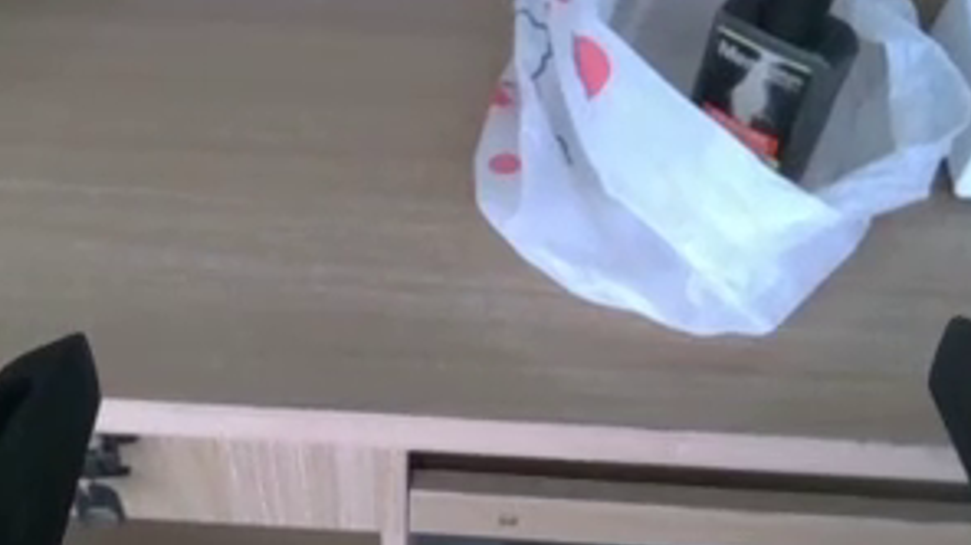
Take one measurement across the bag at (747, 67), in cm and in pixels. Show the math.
Real span ≈ 21.2 cm
Endpoints: (517, 26), (969, 107)
Span in the image = sqrt((969 - 517)^2 + (107 - 26)^2) = 459 px
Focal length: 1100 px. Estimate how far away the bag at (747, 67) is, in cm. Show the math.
Distance = focal length * real span / span in the image = 1100 * 21.2 / 459 = 50.8 cm
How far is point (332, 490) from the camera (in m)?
0.56
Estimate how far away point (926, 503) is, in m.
0.57
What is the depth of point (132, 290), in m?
0.51
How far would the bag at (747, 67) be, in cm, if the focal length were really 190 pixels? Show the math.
Distance = focal length * real span / span in the image = 190 * 21.2 / 459 = 8.8 cm
